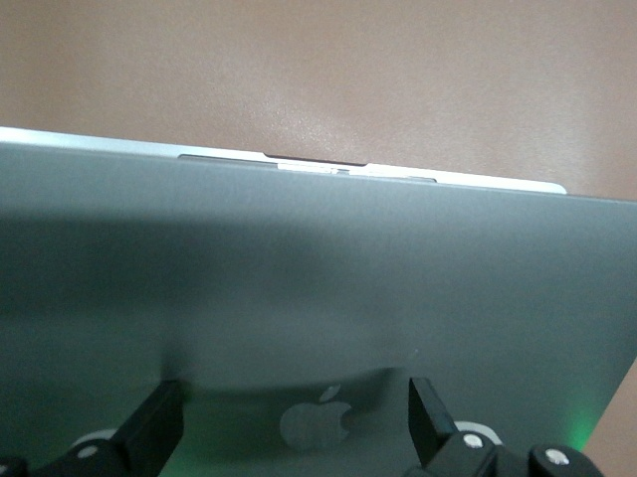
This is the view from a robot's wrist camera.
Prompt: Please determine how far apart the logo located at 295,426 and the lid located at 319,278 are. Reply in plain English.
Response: The distance from the logo located at 295,426 to the lid located at 319,278 is 0.068 meters.

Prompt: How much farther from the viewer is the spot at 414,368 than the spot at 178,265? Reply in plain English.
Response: Behind the spot at 178,265, at a greater camera distance, sits the spot at 414,368, by 0.032 meters.

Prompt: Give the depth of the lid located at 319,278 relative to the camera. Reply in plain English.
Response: The lid located at 319,278 is at a depth of 0.131 meters.

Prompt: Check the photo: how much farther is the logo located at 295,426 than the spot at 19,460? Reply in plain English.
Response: The logo located at 295,426 is more remote from the camera than the spot at 19,460 by 0.057 meters.

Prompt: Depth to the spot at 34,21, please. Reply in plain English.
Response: The spot at 34,21 sits 0.175 meters from the camera.

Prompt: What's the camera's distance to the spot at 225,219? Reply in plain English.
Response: The spot at 225,219 is at a depth of 0.118 meters.

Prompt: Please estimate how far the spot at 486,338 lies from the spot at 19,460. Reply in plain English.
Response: Going straight from the spot at 486,338 to the spot at 19,460 covers 0.155 meters.

